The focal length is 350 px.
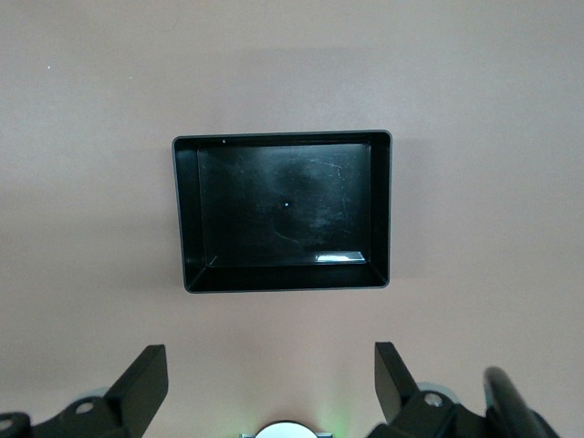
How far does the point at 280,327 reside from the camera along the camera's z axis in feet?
2.208

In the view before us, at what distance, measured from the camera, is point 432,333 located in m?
0.670

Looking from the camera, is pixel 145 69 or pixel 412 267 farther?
pixel 412 267

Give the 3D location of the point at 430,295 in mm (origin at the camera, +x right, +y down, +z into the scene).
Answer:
(253, 139, 656)

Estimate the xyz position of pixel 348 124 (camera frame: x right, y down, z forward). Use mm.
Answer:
(92, -164, 602)

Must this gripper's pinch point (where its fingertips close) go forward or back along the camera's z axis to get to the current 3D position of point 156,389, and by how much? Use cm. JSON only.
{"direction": "back", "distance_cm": 2.6}

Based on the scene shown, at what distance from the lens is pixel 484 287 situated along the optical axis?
0.651 m

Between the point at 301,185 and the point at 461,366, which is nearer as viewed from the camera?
the point at 301,185

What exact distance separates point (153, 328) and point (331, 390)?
14.50 inches

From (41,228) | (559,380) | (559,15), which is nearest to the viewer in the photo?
(559,15)

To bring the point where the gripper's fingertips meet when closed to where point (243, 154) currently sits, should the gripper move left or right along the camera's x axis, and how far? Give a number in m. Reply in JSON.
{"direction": "left", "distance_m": 0.078}

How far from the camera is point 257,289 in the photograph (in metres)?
0.551

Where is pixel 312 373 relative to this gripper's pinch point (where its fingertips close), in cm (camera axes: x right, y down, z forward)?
(4.6, 24.1, 52.6)

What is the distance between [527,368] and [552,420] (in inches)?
5.05

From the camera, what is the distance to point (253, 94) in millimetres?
595

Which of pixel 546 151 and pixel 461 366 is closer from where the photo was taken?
pixel 546 151

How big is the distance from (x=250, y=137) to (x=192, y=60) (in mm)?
188

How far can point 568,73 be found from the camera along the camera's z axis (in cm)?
58.0

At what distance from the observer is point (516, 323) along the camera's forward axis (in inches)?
26.08

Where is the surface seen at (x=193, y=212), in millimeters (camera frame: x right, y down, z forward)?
(-169, -14, 594)

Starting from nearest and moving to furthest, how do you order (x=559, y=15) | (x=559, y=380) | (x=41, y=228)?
1. (x=559, y=15)
2. (x=41, y=228)
3. (x=559, y=380)

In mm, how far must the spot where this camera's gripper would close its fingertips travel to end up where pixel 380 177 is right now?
448

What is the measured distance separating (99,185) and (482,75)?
2.251 feet

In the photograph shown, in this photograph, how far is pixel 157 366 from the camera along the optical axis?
0.138 m

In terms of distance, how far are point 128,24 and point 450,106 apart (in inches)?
21.79

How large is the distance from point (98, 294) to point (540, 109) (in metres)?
0.858

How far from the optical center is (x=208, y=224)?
63.9 cm
